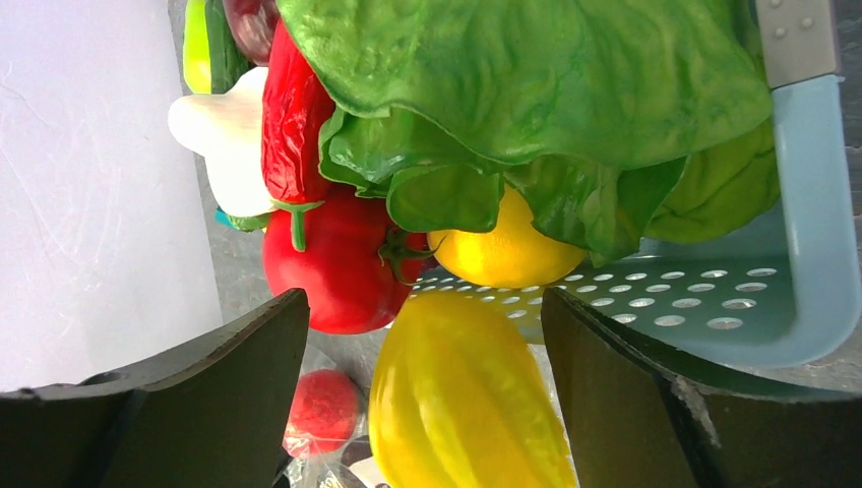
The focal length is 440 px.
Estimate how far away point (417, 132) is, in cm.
10.8
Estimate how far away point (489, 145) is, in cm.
8.9
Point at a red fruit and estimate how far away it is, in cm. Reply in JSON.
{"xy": [324, 409], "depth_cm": 39.8}
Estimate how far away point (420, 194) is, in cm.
14.4
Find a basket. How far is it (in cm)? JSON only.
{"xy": [746, 299], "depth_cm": 13.4}
